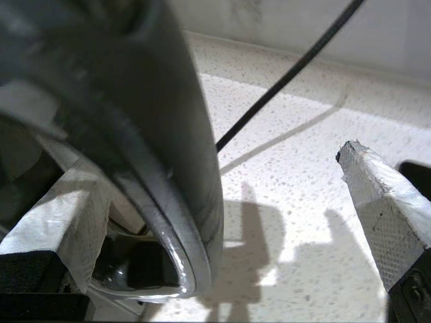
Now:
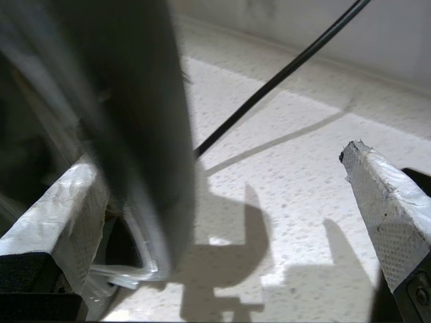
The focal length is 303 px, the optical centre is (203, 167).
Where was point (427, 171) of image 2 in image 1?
[426, 161]
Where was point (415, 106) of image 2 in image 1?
[409, 97]
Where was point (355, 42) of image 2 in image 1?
[343, 39]
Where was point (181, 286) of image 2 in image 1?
[197, 303]
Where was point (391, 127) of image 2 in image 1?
[387, 120]
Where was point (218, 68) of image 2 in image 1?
[210, 77]
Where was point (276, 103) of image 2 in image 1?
[271, 107]
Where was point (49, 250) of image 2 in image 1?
on the gripper
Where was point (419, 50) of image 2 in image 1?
[408, 42]
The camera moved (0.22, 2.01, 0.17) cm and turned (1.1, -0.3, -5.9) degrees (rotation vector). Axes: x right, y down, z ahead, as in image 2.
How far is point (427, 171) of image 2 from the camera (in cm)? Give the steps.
In image 1: (426, 161)
Lens distortion: small
With the camera's turn undone = (426, 161) rotated by (-1.1, 0.3, 5.9) degrees = (428, 190)
Shift in y = 190 - 171 = 19 px
Pixels from centre = 190 - 167 = 23 px
Depth = (focal length * move down - pixels from centre * move ahead) / shift = (303 * 2.01 - 23 * 0.17) / 19 = (609.03 - 3.91) / 19 = 605.12 / 19 = 31.8 cm
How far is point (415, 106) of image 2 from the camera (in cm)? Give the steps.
In image 1: (409, 97)
Lens distortion: small
With the camera's turn undone = (409, 97) rotated by (-1.1, 0.3, 5.9) degrees = (416, 124)
Shift in y = 124 - 106 = 18 px
Pixels from centre = 124 - 167 = -43 px
Depth = (focal length * move down - pixels from centre * move ahead) / shift = (303 * 2.01 - (-43) * 0.17) / 18 = (609.03 - (-7.31)) / 18 = 616.34 / 18 = 34.2 cm
